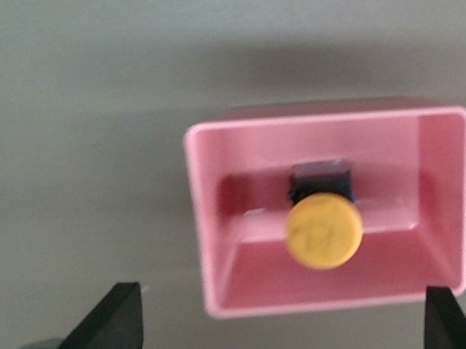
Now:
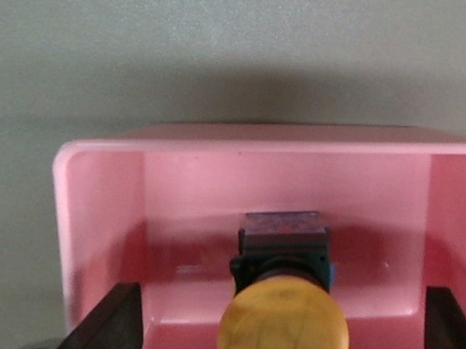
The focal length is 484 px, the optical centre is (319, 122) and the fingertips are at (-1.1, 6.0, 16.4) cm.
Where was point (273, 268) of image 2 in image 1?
[315, 192]
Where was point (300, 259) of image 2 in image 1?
[332, 187]
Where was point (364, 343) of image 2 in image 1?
[382, 245]
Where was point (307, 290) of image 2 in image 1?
[335, 200]
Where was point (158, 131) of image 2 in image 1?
[238, 113]
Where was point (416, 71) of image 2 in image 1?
[403, 44]
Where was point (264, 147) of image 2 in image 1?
[304, 119]
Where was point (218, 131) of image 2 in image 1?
[274, 110]
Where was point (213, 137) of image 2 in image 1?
[272, 115]
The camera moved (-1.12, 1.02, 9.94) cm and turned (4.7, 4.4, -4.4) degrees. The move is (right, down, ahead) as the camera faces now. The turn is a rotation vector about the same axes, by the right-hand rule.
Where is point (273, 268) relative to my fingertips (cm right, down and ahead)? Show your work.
Match in image 1: (315, 192)
Lens distortion: small
With the camera's turn undone = (315, 192) rotated by (-4.7, -4.4, 4.4) degrees = (270, 231)
Shift in y = 231 - 268 = -37 px
Pixels from centre = 231 - 122 = 109 px
Depth = (focal length * move down - pixels from centre * move ahead) / shift = (484 * 1.02 - 109 * 9.94) / (-37) = (493.68 - 1083.46) / (-37) = -589.78 / (-37) = 15.9 cm
Right of the camera = (x - centre x) * depth / focal length = (273 - 319) * 15.9 / 484 = -1.5 cm
Down from the camera = (y - centre y) * depth / focal length = (268 - 122) * 15.9 / 484 = 4.8 cm
From the fingertips = (right, down, depth) - fingertips = (-1.5, 4.8, 15.9) - (-1.1, 6.0, 16.4) = (-0.4, -1.2, -0.5) cm
Is that point where the fingertips would close? maybe
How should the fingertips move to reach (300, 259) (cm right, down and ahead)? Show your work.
Match in image 1: (332, 187)
Lens distortion: small
With the camera's turn undone = (332, 187) rotated by (-4.7, -4.4, 4.4) degrees = (288, 227)
Shift in y = 227 - 259 = -32 px
Pixels from centre = 227 - 122 = 105 px
Depth = (focal length * move down - pixels from centre * move ahead) / shift = (484 * 1.02 - 105 * 9.94) / (-32) = (493.68 - 1043.7) / (-32) = -550.02 / (-32) = 17.2 cm
Right of the camera = (x - centre x) * depth / focal length = (300 - 319) * 17.2 / 484 = -0.7 cm
Down from the camera = (y - centre y) * depth / focal length = (259 - 122) * 17.2 / 484 = 4.9 cm
From the fingertips = (right, down, depth) - fingertips = (-0.7, 4.9, 17.2) - (-1.1, 6.0, 16.4) = (0.4, -1.1, 0.8) cm
Is that point where the fingertips would close? maybe
